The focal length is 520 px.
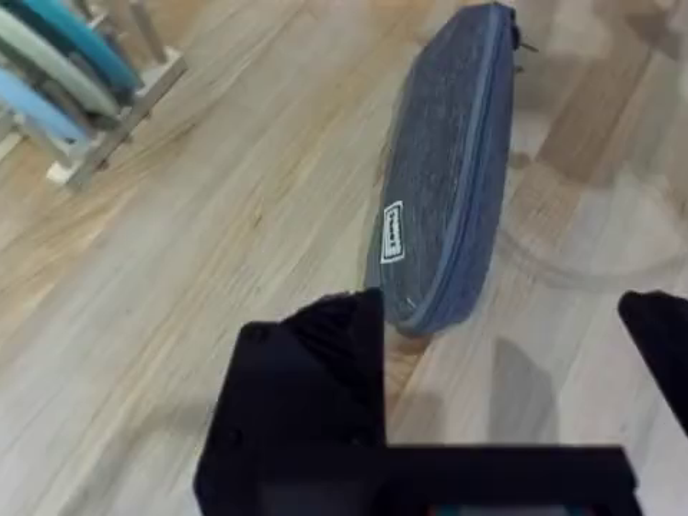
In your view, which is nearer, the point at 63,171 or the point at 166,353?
the point at 166,353

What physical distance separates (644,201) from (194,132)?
1.136 ft

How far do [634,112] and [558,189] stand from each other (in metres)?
0.105

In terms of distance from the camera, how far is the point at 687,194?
0.392m

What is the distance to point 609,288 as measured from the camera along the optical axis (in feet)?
1.196

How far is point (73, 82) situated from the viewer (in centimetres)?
31.1

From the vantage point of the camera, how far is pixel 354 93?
1.351 ft

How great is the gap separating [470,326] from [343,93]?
0.671 ft

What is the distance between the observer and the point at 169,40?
16.59 inches

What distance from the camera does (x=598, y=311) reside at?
35.8cm

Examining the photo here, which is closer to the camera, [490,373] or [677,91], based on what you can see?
[490,373]

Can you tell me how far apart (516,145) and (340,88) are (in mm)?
146

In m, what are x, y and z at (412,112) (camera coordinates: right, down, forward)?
(0.047, -0.100, 0.357)

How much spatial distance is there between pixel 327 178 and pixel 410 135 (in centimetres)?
7.5

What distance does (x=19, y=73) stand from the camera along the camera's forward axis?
0.296 meters

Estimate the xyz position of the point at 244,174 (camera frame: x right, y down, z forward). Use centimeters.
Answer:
(-7.1, -6.1, 38.5)

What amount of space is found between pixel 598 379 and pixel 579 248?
0.095m

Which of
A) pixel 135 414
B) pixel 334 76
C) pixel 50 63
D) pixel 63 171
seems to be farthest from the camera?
pixel 334 76

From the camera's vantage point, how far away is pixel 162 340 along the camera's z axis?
0.344 m

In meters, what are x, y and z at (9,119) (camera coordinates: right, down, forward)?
(-0.230, -0.095, 0.381)

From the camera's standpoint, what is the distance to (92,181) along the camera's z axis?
0.380 m

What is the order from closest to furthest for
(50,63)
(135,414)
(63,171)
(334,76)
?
(50,63), (135,414), (63,171), (334,76)

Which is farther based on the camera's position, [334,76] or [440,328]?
[334,76]
